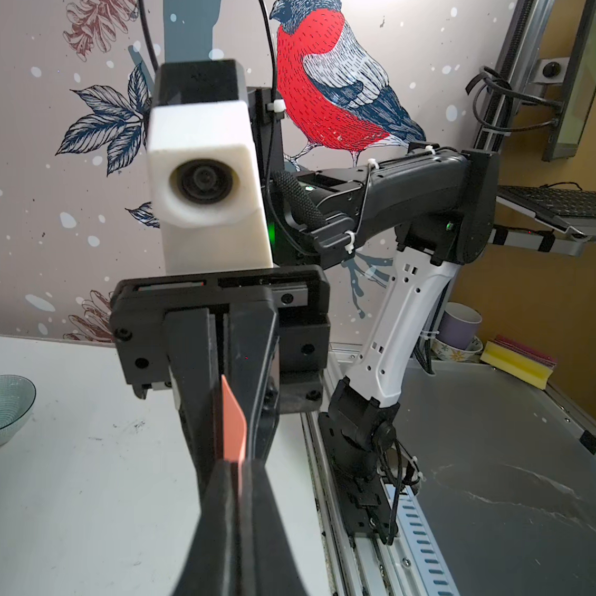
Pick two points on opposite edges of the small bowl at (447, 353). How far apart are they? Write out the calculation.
Physical size ~ 11.7 cm
Edges: (433, 351), (482, 348)
Apparent size = sqrt((482 - 433)**2 + (351 - 348)**2) = 49 px
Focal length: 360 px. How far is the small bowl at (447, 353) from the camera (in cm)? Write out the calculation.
Depth = focal length * physical size / apparent size = 360 * 11.7 / 49 = 86.0 cm
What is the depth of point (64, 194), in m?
0.705
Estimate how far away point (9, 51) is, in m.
0.608
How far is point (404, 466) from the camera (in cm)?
56.9
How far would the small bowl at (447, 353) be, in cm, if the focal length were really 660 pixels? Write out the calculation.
Depth = focal length * physical size / apparent size = 660 * 11.7 / 49 = 157.6 cm
